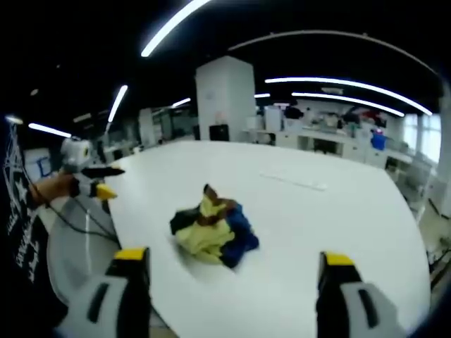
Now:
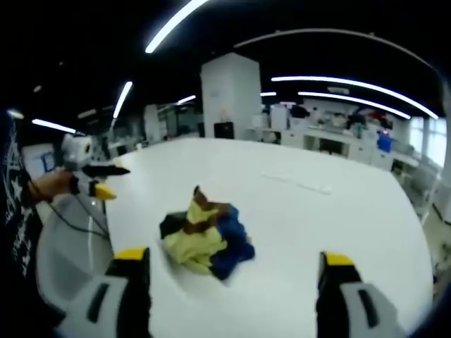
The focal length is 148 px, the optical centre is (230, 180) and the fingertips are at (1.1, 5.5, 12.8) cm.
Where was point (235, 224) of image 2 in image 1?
[240, 217]
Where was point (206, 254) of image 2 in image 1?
[217, 245]
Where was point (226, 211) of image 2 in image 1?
[232, 206]
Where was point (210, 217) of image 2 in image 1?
[219, 211]
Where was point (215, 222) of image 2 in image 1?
[224, 215]
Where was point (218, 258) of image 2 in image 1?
[227, 248]
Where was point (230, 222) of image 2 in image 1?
[236, 215]
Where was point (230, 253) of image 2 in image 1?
[238, 243]
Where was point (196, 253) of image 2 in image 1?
[207, 244]
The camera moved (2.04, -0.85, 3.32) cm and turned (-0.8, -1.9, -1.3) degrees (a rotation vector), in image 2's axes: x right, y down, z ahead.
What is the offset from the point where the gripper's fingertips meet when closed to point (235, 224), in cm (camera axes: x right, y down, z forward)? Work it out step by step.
Match in image 1: (240, 217)
Lens distortion: small
With the camera's turn undone = (240, 217) rotated by (0.8, 1.9, 1.3) degrees = (244, 215)
Disparity in x = 244 - 235 = 9 px, too small to triangulate
Depth ≈ 26.3 cm
Right of the camera = (x - centre x) · depth / focal length = (235 - 230) · 26.3 / 148 = 0.9 cm
Down from the camera = (y - centre y) · depth / focal length = (224 - 180) · 26.3 / 148 = 7.8 cm
From the fingertips = (right, down, depth) - fingertips = (0.9, 7.8, 26.3) - (1.1, 5.5, 12.8) = (-0.2, 2.3, 13.5) cm
Between the fingers? no
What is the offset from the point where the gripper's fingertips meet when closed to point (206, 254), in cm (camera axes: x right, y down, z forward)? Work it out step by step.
Match in image 1: (217, 245)
Lens distortion: small
With the camera's turn undone = (217, 245) rotated by (0.8, 1.9, 1.3) degrees = (221, 242)
Disparity in x = 221 - 206 = 15 px
Pixels from centre = 221 - 230 = -9 px
Depth = (focal length · move right - pixels from centre · move ahead) / disparity = (148 · 2.04 - (-9) · 3.32) / 15 = (301.92 - (-29.88)) / 15 = 331.8 / 15 = 22.1 cm
Right of the camera ≈ -4.0 cm
Down from the camera ≈ 12.2 cm
From the fingertips = (right, down, depth) - fingertips = (-4.0, 12.2, 22.1) - (1.1, 5.5, 12.8) = (-5.1, 6.7, 9.3) cm
Between the fingers? no
